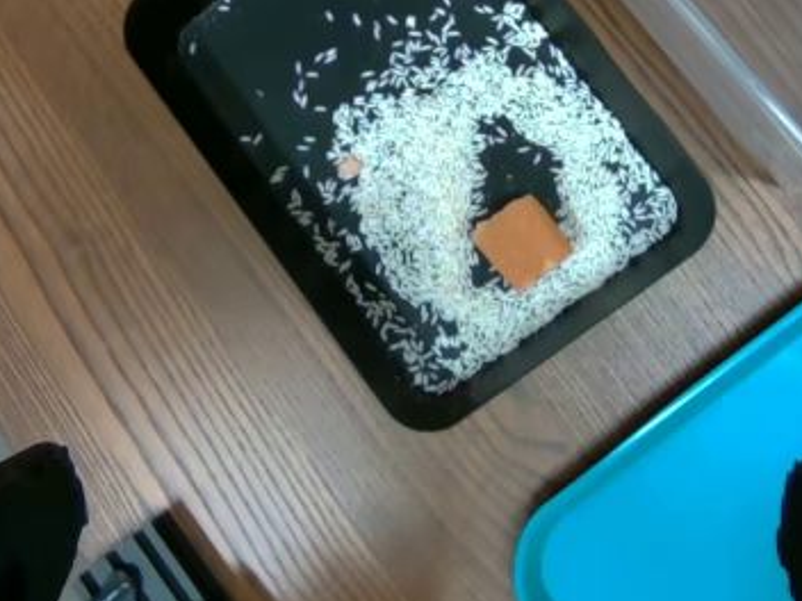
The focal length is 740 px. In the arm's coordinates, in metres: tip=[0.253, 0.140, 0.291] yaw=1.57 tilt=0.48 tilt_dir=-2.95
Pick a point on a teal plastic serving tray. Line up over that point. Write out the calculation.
Teal plastic serving tray: pixel (645, 552)
Spot straight below the gripper: (488, 298)
Error right in the picture ≈ 0.081 m
Error up in the picture ≈ -0.130 m
Picture right, in the arm's axes = (cos(yaw), sin(yaw)) = (cos(1.57), sin(1.57)) = (0.001, 1.000)
Picture up, in the arm's axes = (-sin(yaw), cos(yaw)) = (-1.000, 0.001)
Move = error right · picture right + error up · picture up = 0.081 · (0.001, 1.000) + (-0.130) · (-1.000, 0.001) = (0.130, 0.081) m
New position = tip + move = (0.253, 0.140) + (0.130, 0.081) = (0.383, 0.221) m
Length of the move = √(0.130² + 0.081²) = 0.153 m
Lined up before the move (within 0.02 m)? 0.153 ≥ 0.02, so no
